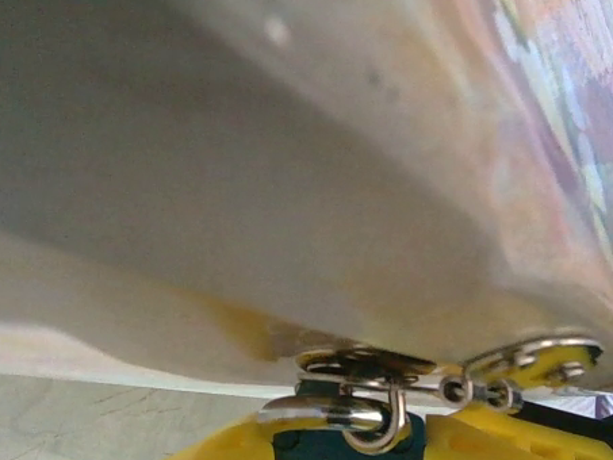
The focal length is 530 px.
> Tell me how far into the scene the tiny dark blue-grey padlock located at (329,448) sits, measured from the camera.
8.8 cm
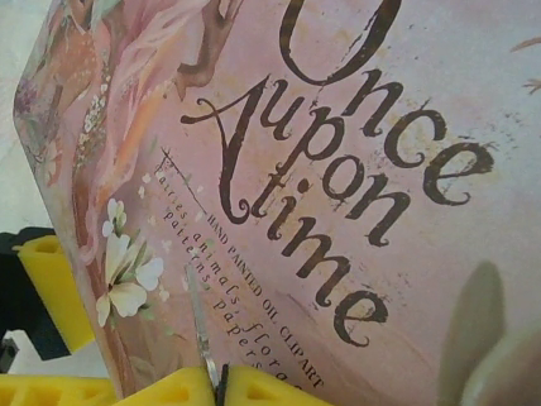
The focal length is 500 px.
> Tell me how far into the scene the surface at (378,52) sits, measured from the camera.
9.0 cm
